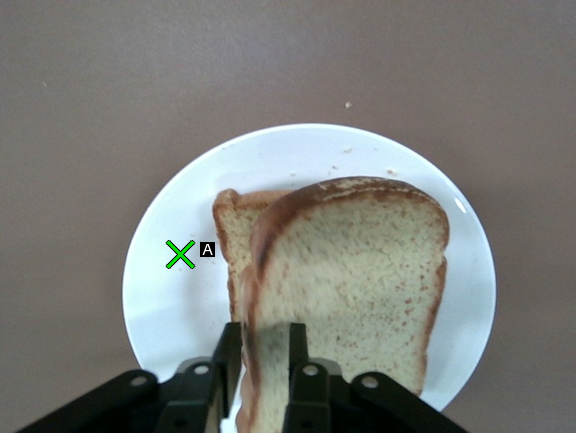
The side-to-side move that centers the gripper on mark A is 52 mm left.
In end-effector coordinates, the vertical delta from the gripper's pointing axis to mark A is 34 mm up.
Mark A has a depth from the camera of 202 mm.
